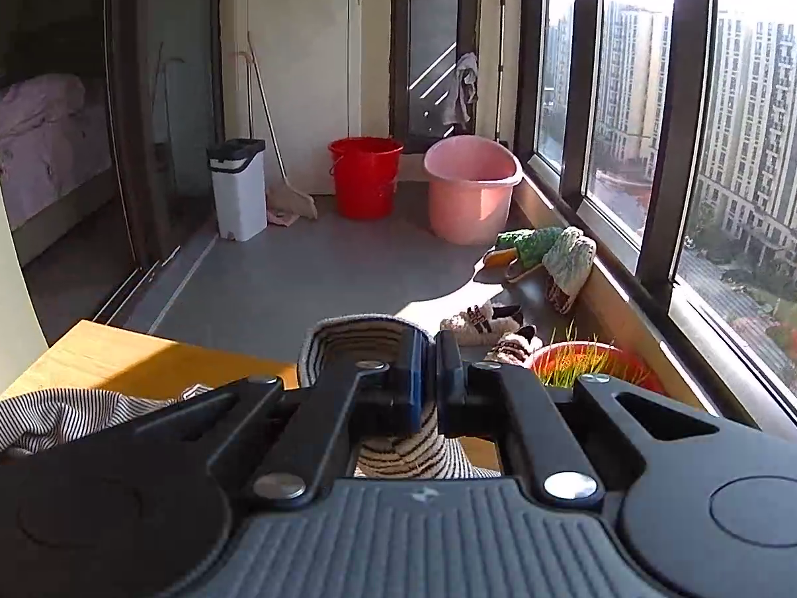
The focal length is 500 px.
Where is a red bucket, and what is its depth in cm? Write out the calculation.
Position in the image: (366, 176)
Edges: (333, 178), (396, 178)
Span in the image = 396 - 333 = 63 px
Actual span ≈ 28.5 cm
Depth = focal length * actual span / span in the image = 500 * 28.5 / 63 = 226.2 cm
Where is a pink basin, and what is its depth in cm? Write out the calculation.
Position in the image: (471, 190)
Edges: (428, 194), (517, 185)
Span in the image = sqrt((517 - 428)^2 + (194 - 185)^2) = 89 px
Actual span ≈ 36.1 cm
Depth = focal length * actual span / span in the image = 500 * 36.1 / 89 = 202.8 cm
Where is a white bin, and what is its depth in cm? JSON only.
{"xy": [237, 188], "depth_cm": 186.4}
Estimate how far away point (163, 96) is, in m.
1.945
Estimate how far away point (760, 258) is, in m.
0.864
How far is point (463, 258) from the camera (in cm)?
190.0
